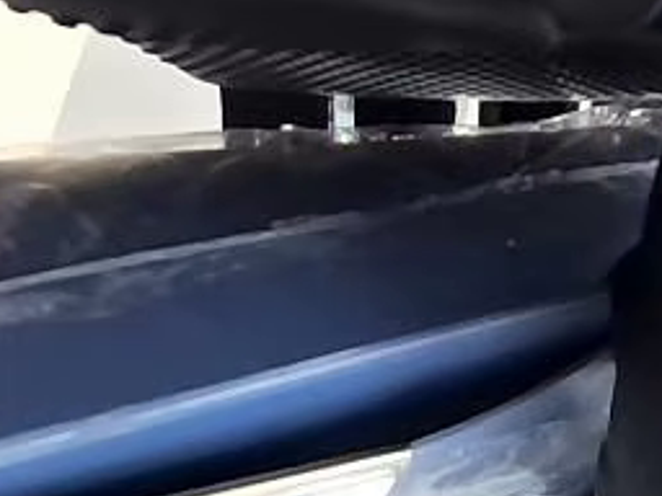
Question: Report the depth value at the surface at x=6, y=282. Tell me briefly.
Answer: 81 mm or so.

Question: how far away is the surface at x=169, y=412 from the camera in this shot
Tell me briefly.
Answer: Roughly 77 mm from the viewpoint.

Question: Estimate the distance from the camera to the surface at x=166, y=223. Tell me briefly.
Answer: Roughly 88 mm from the viewpoint.

